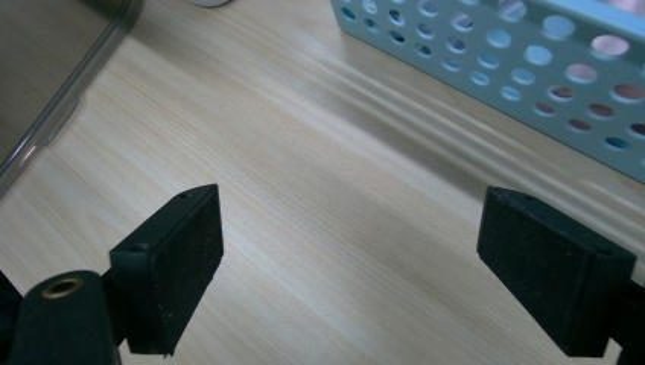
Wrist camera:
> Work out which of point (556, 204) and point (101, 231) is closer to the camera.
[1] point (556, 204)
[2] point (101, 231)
1
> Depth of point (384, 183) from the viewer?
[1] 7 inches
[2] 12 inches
1
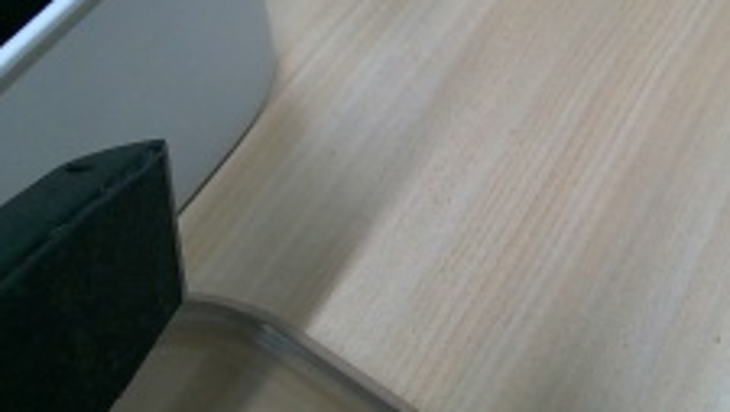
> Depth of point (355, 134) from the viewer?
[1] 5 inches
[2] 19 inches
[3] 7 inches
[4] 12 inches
3
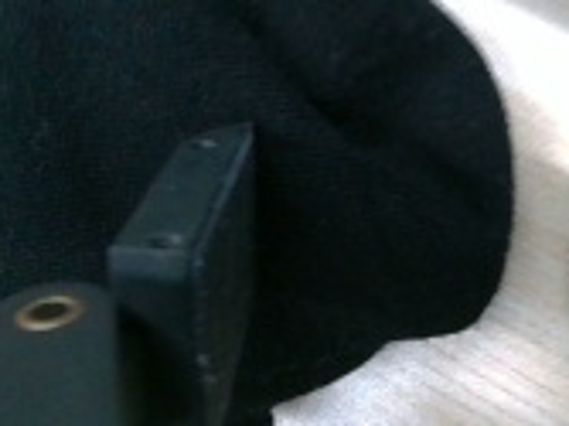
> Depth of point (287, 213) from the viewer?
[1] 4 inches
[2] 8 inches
1
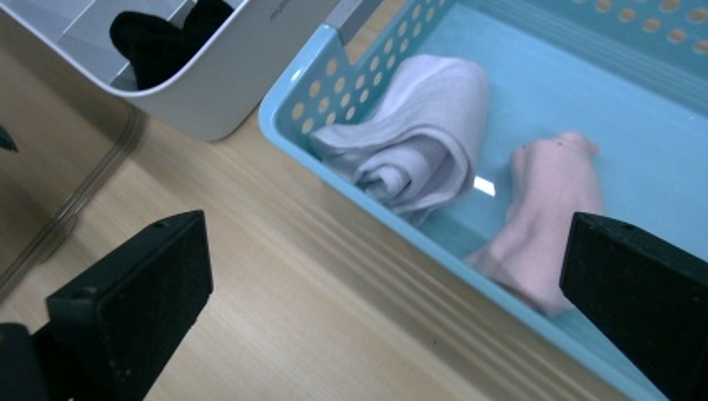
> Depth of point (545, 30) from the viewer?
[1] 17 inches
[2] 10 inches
2
